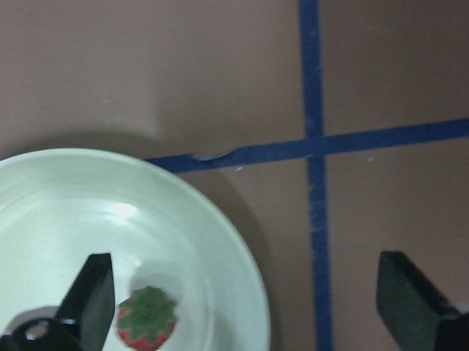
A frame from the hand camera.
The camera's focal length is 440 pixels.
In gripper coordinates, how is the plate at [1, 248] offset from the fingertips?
left by 5.0 inches, then down by 1.1 inches, then forward by 2.8 inches

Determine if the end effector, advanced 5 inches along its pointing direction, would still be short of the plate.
no

